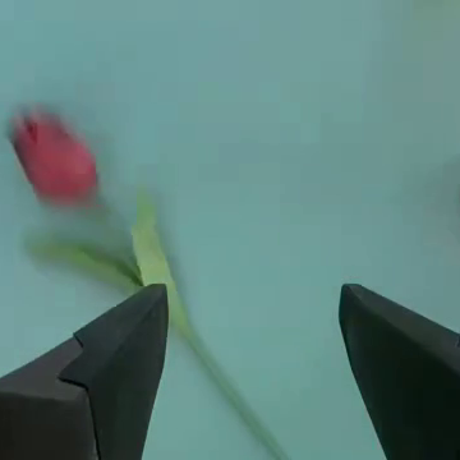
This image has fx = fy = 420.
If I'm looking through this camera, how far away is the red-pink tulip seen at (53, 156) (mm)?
About 209 millimetres

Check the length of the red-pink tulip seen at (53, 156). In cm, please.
About 5.7 centimetres

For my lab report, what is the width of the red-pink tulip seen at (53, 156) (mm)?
About 33 millimetres

